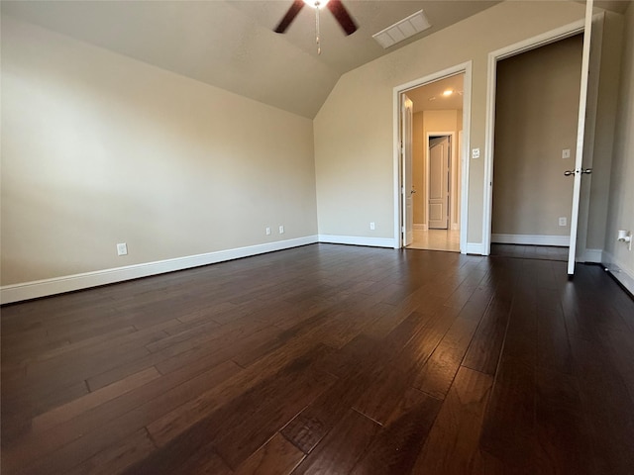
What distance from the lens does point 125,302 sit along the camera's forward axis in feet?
7.07

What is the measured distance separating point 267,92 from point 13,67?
2.59 meters

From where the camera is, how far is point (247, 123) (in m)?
3.82

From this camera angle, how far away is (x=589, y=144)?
2.57 meters

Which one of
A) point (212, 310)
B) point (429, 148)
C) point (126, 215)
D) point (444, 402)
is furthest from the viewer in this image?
point (429, 148)

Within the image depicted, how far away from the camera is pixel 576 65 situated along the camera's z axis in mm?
3312

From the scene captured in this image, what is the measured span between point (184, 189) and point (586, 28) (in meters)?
4.10

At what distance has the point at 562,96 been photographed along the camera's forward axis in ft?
11.3

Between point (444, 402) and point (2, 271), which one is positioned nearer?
point (444, 402)

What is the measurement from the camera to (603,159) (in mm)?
2553

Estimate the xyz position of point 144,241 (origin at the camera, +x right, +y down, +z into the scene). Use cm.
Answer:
(-195, 5, 291)

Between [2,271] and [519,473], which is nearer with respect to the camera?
[519,473]

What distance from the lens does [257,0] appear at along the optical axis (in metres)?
2.62

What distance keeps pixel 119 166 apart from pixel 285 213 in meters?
2.34

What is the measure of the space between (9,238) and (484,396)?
3.49 m

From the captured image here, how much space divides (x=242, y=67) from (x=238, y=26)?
49cm

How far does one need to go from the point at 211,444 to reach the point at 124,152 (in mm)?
3015

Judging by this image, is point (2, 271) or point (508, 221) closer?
point (2, 271)

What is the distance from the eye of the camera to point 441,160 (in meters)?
6.18

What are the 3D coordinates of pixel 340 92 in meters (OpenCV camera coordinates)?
(0.39, -2.44, 4.33)

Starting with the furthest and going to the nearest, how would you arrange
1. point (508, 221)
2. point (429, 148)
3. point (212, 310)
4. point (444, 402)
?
point (429, 148)
point (508, 221)
point (212, 310)
point (444, 402)

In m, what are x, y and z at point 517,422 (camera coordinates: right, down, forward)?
(0.64, 0.59, 0.83)

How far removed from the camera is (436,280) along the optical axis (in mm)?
2305
